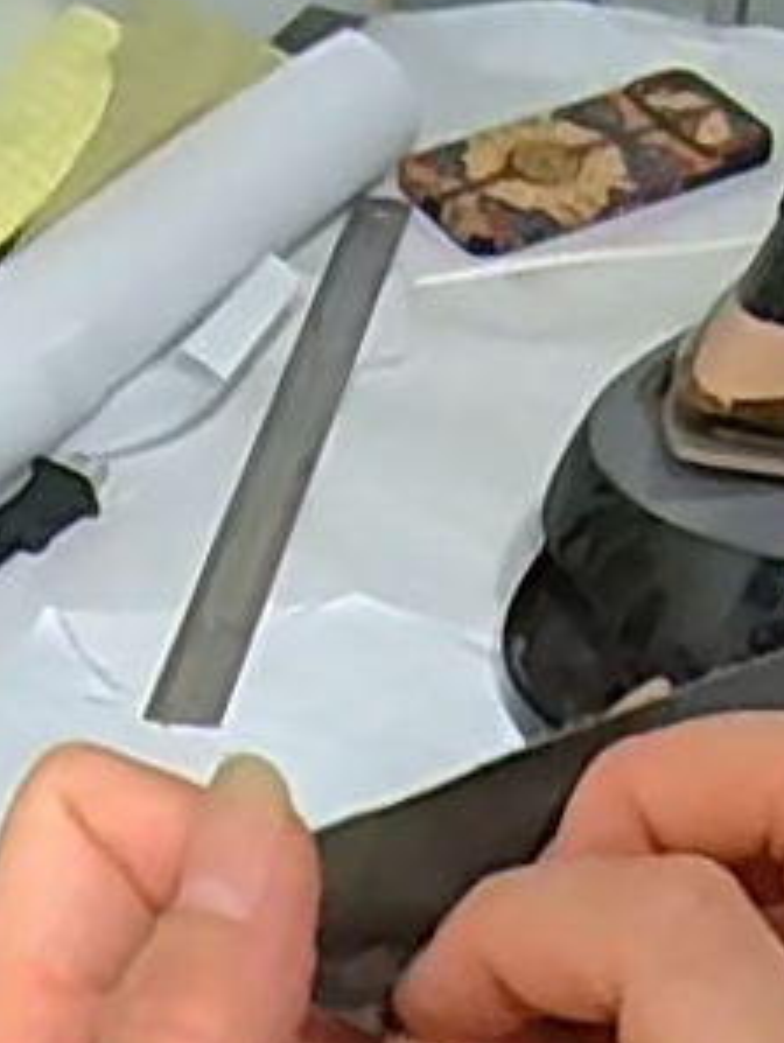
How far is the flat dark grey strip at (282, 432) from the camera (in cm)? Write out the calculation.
Edge pixels: (391, 198), (177, 727)
True span across the line of sight ≈ 22.1 cm
Span in the image = √((391 − 177)² + (727 − 198)²) = 571 px
Focal length ≈ 2080 px
Depth = focal length × true span ÷ span in the image = 2080 × 22.1 ÷ 571 = 80.5 cm
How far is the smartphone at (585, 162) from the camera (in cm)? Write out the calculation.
Edge pixels: (420, 213), (746, 107)
True span across the line of sight ≈ 15.3 cm
Span in the image = √((746 − 420)² + (213 − 107)²) = 343 px
Depth = focal length × true span ÷ span in the image = 2080 × 15.3 ÷ 343 = 92.8 cm
